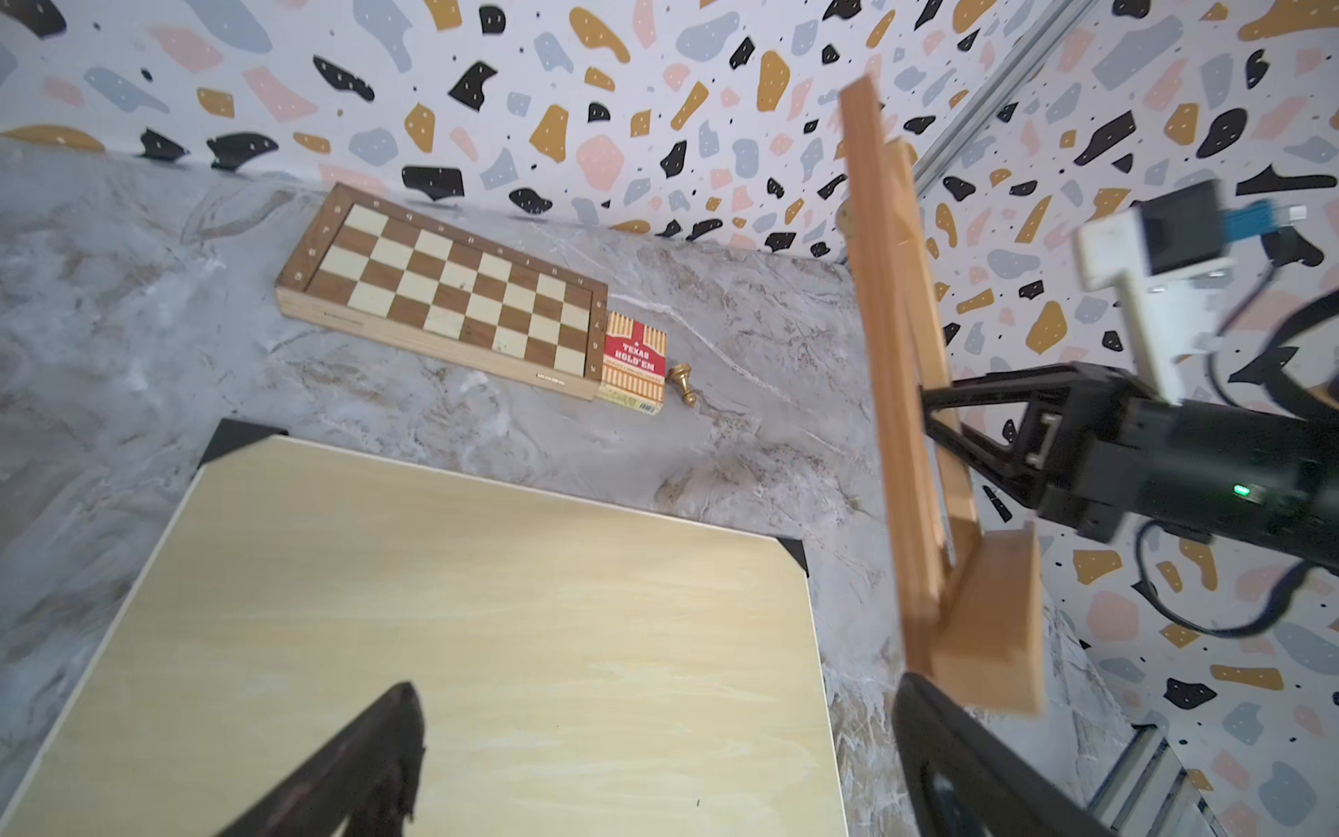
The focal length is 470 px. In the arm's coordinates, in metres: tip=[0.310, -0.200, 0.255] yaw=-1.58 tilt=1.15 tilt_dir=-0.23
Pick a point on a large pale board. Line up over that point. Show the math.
Large pale board: pixel (602, 643)
Where the gripper would land: (481, 765)
Offset right in the image ≈ 0.067 m
Offset up in the image ≈ 0.069 m
Image right, in the arm's axes = (cos(yaw), sin(yaw)) = (cos(-1.58), sin(-1.58)) = (-0.009, -1.000)
Image up, in the arm's axes = (-sin(yaw), cos(yaw)) = (1.000, -0.009)
Move = offset right × image right + offset up × image up = 0.067 × (-0.009, -1.000) + 0.069 × (1.000, -0.009) = (0.068, -0.068) m
Goal = tip + move = (0.310, -0.200) + (0.068, -0.068) = (0.378, -0.268) m
Length of the move = √(0.068² + (-0.068)²) = 0.096 m
Lined up to begin with (within 0.02 m)? 0.096 ≥ 0.02, so no
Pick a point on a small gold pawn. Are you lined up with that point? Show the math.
Small gold pawn: pixel (681, 370)
Where the gripper would land: (481, 765)
Offset right in the image ≈ 0.126 m
Offset up in the image ≈ 0.316 m
Image right, in the arm's axes = (cos(yaw), sin(yaw)) = (cos(-1.58), sin(-1.58)) = (-0.009, -1.000)
Image up, in the arm's axes = (-sin(yaw), cos(yaw)) = (1.000, -0.009)
Move = offset right × image right + offset up × image up = 0.126 × (-0.009, -1.000) + 0.316 × (1.000, -0.009) = (0.315, -0.129) m
Goal = tip + move = (0.310, -0.200) + (0.315, -0.129) = (0.625, -0.329) m
Length of the move = √(0.315² + (-0.129)²) = 0.340 m
Lined up (within 0.02 m)? 0.340 ≥ 0.02, so no
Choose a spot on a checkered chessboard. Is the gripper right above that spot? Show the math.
Checkered chessboard: pixel (397, 271)
Where the gripper would land: (481, 765)
Offset right in the image ≈ -0.134 m
Offset up in the image ≈ 0.303 m
Image right, in the arm's axes = (cos(yaw), sin(yaw)) = (cos(-1.58), sin(-1.58)) = (-0.009, -1.000)
Image up, in the arm's axes = (-sin(yaw), cos(yaw)) = (1.000, -0.009)
Move = offset right × image right + offset up × image up = -0.134 × (-0.009, -1.000) + 0.303 × (1.000, -0.009) = (0.304, 0.131) m
Goal = tip + move = (0.310, -0.200) + (0.304, 0.131) = (0.614, -0.069) m
Length of the move = √(0.304² + 0.131²) = 0.331 m
Lined up (within 0.02 m)? 0.331 ≥ 0.02, so no
